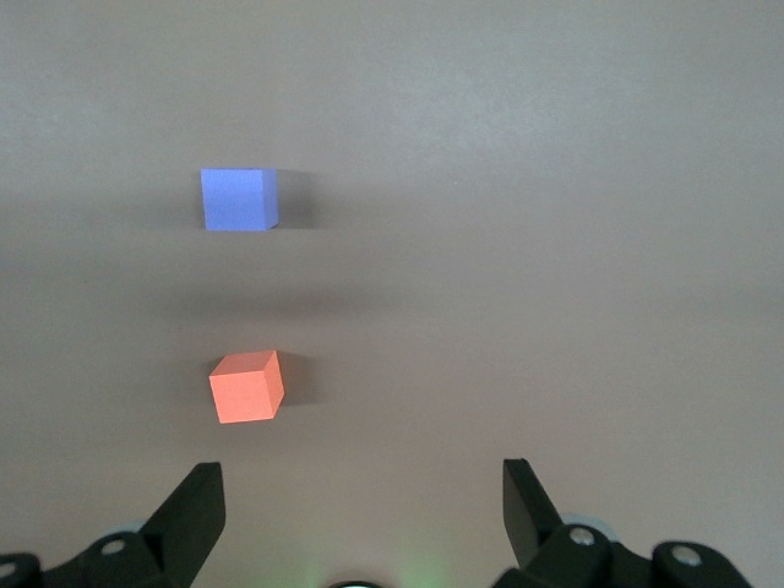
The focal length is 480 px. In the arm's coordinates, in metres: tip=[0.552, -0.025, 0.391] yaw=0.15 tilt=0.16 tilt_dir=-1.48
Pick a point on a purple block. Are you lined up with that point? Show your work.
Purple block: pixel (239, 200)
Spot straight below the gripper: (384, 253)
Offset right in the image ≈ -0.140 m
Offset up in the image ≈ 0.067 m
Image right, in the arm's axes = (cos(yaw), sin(yaw)) = (cos(0.15), sin(0.15)) = (0.989, 0.149)
Image up, in the arm's axes = (-sin(yaw), cos(yaw)) = (-0.149, 0.989)
Move = offset right × image right + offset up × image up = -0.140 × (0.989, 0.149) + 0.067 × (-0.149, 0.989) = (-0.148, 0.045) m
New position = tip + move = (0.552, -0.025) + (-0.148, 0.045) = (0.404, 0.020) m
Length of the move = √((-0.148)² + 0.045²) = 0.155 m
Lined up (within 0.02 m)? 0.155 ≥ 0.02, so no
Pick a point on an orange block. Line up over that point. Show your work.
Orange block: pixel (248, 385)
Spot straight below the gripper: (384, 253)
Offset right in the image ≈ -0.152 m
Offset up in the image ≈ -0.134 m
Image right, in the arm's axes = (cos(yaw), sin(yaw)) = (cos(0.15), sin(0.15)) = (0.989, 0.149)
Image up, in the arm's axes = (-sin(yaw), cos(yaw)) = (-0.149, 0.989)
Move = offset right × image right + offset up × image up = -0.152 × (0.989, 0.149) + (-0.134) × (-0.149, 0.989) = (-0.130, -0.155) m
New position = tip + move = (0.552, -0.025) + (-0.130, -0.155) = (0.422, -0.180) m
Length of the move = √((-0.130)² + (-0.155)²) = 0.202 m
Lined up to begin with (within 0.02 m)? 0.202 ≥ 0.02, so no
